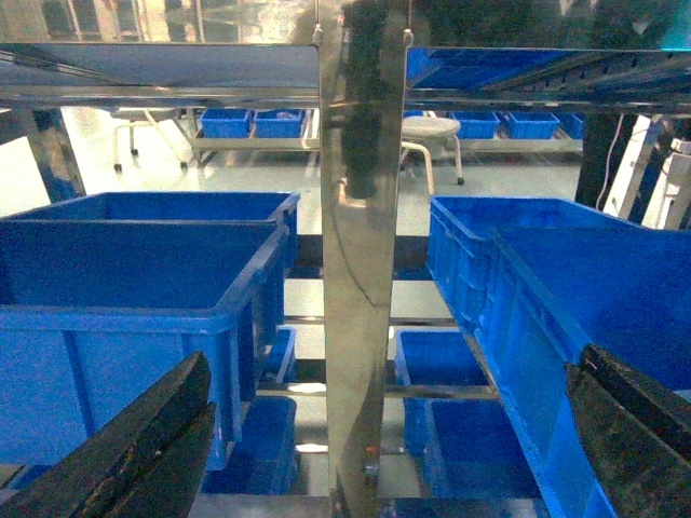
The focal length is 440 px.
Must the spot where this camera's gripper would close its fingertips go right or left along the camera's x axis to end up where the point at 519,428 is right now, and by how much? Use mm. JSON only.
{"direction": "right", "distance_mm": 165}

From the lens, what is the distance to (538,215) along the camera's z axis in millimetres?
1033

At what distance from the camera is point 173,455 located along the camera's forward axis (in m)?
0.084

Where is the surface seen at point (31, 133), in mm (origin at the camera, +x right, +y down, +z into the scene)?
(-684, -288, 918)

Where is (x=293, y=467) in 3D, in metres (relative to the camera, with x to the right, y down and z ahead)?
(-0.120, 0.385, 0.841)

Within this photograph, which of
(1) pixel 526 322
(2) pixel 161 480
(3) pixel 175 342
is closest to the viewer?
(2) pixel 161 480

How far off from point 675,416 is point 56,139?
3.711 ft

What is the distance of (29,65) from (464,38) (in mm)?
350

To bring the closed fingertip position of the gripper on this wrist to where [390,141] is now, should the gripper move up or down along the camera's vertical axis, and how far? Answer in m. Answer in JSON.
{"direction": "up", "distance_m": 0.081}

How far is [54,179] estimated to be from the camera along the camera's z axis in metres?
0.984

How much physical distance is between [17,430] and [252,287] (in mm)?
248

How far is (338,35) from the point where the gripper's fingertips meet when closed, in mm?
141

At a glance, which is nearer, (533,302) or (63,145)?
(533,302)

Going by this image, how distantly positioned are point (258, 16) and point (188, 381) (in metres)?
0.150

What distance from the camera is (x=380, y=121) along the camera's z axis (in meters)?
0.194

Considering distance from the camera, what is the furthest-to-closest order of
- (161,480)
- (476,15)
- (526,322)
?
(526,322) > (476,15) > (161,480)

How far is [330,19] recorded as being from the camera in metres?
0.174

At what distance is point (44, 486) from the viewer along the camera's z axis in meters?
0.065

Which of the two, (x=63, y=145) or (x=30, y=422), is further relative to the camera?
(x=63, y=145)

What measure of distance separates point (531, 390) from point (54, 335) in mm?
438

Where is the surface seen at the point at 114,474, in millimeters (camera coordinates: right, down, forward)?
(-38, 33, 69)

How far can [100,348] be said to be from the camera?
362mm

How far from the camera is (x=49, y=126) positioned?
907 mm

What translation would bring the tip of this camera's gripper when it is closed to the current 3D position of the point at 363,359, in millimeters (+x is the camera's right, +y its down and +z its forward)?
(-4, 32, 162)

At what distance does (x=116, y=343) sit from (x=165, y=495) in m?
0.321

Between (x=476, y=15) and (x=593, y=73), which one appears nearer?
(x=476, y=15)

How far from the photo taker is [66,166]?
0.949 meters
